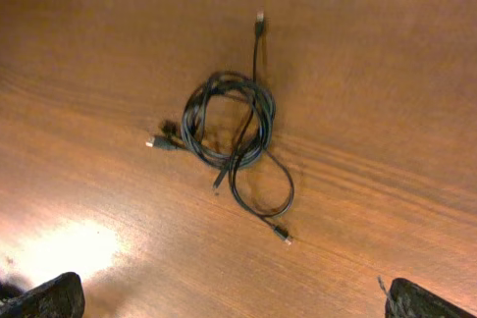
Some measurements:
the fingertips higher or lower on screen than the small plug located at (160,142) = Lower
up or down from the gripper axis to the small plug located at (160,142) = Down
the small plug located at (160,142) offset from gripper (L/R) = Left: 0.106 metres
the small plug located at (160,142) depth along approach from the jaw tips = 0.335 metres
